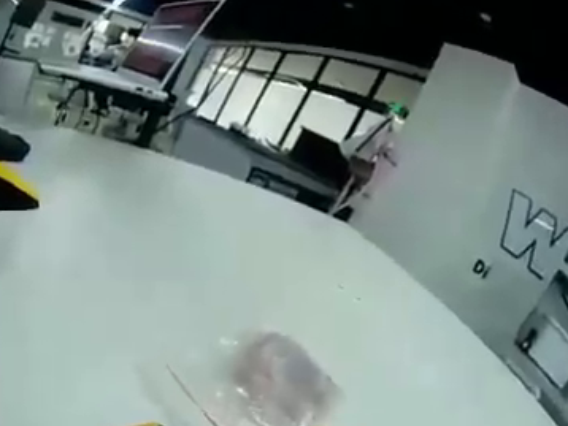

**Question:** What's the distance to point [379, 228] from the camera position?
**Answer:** I'd say 3.11 meters.

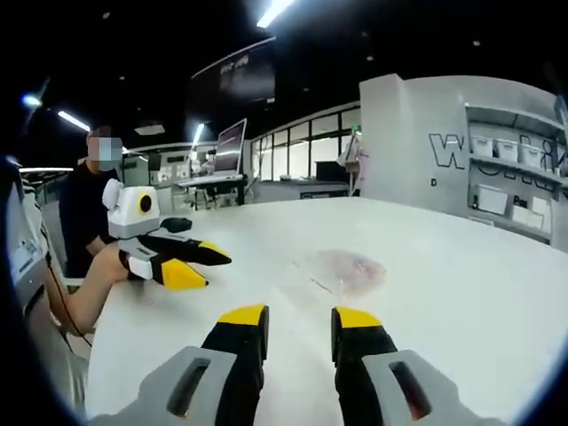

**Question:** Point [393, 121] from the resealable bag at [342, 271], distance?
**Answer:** Straight line: 3.23 meters.

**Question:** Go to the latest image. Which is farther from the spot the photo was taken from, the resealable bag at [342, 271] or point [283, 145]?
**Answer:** Point [283, 145] lies farther out.

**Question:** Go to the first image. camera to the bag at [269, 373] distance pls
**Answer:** Close to 0.21 meters.

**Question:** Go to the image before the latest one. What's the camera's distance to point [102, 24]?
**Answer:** About 3.92 meters from the camera.

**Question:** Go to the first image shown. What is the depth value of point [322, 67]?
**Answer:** Around 4.90 meters.

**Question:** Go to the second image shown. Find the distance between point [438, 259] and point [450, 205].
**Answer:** approx 2.76 meters

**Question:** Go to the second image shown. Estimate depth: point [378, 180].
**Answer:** Estimated at 2.91 meters.

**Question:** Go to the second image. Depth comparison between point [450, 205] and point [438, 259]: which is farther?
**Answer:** Point [450, 205] is the more distant one.

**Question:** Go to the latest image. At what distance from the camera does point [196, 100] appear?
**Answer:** Roughly 0.76 meters from the viewpoint.

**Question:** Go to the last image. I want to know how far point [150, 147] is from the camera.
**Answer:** 3.99 meters from the camera.

